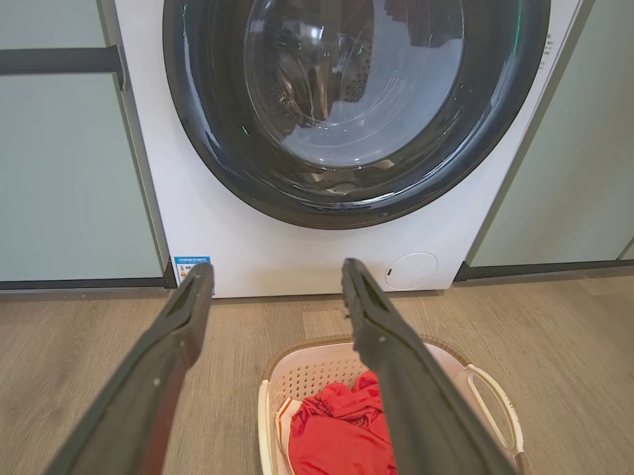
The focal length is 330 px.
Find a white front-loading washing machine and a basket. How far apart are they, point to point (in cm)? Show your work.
White front-loading washing machine: pixel (336, 110), depth ≈ 49.2 cm
Basket: pixel (322, 362), depth ≈ 49.6 cm
Offset across the image ≈ 38.4 cm
Depth offset = 49.6 - 49.2 = 0.4 cm
Total distance = √(offset across the image² + depth offset²) = √(38.4² + 0.4²) = 38.4 cm
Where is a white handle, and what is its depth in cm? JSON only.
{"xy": [478, 372], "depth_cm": 42.8}
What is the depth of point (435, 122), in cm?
48.2
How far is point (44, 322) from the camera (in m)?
0.665
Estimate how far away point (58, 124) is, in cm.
45.8
